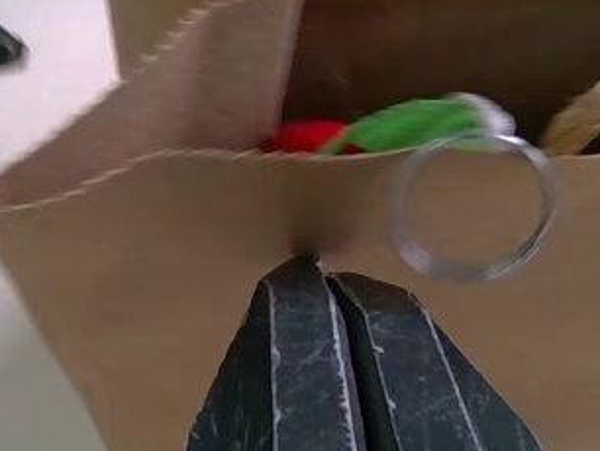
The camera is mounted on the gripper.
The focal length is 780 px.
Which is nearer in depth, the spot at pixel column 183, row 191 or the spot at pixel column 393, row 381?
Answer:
the spot at pixel column 393, row 381
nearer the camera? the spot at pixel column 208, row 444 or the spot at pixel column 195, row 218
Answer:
the spot at pixel column 208, row 444
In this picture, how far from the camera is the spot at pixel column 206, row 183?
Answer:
9 cm
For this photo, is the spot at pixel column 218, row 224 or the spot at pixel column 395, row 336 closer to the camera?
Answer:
the spot at pixel column 395, row 336
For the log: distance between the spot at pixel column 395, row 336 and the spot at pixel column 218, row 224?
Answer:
3 cm
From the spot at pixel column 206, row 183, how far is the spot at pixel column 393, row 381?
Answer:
4 cm
